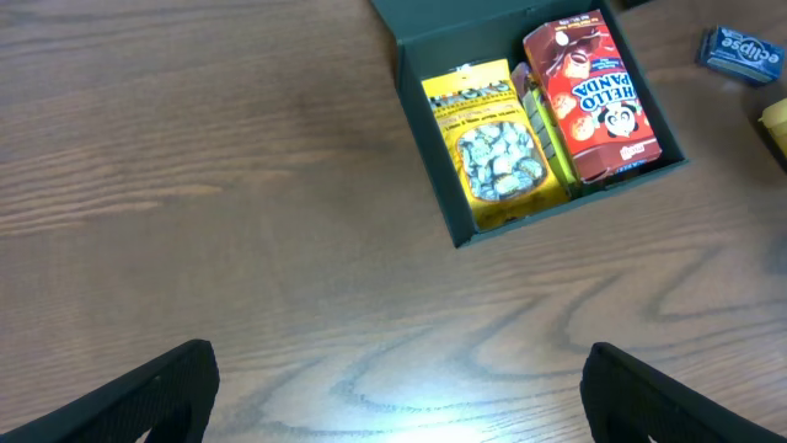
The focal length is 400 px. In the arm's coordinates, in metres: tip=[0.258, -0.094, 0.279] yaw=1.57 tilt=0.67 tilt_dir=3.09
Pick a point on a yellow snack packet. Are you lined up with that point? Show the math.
Yellow snack packet: at (512, 188)
Where the gripper would land if lowered vertically: (382, 322)
Error right in the picture: about 0.119 m
Error up in the picture: about 0.124 m
Picture right, in the arm's axes = (cos(yaw), sin(yaw)) = (cos(1.57), sin(1.57)) = (0.001, 1.000)
Picture up, in the arm's axes = (-sin(yaw), cos(yaw)) = (-1.000, 0.001)
Move = error right * picture right + error up * picture up = 0.119 * (0.001, 1.000) + 0.124 * (-1.000, 0.001) = (-0.124, 0.119) m
Goal = tip + move = (0.258, -0.094) + (-0.124, 0.119) = (0.134, 0.025) m
Distance to move = sqrt((-0.124)^2 + 0.119^2) = 0.172 m
Lined up (within 0.02 m)? 0.172 >= 0.02, so no
